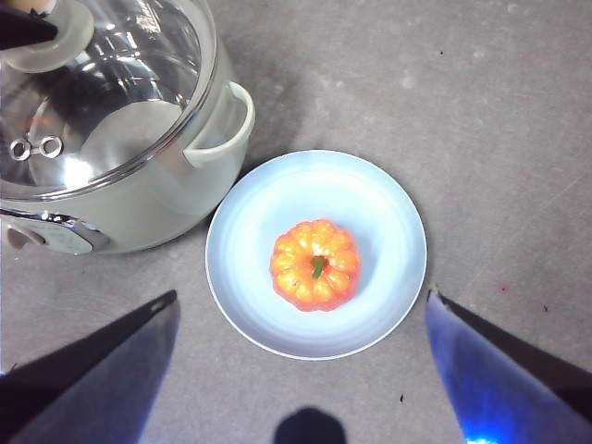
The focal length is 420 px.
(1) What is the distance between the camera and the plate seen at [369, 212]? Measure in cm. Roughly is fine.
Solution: around 41 centimetres
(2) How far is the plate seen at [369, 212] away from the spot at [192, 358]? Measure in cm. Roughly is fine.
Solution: around 21 centimetres
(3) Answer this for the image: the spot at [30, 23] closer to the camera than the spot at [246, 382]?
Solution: yes
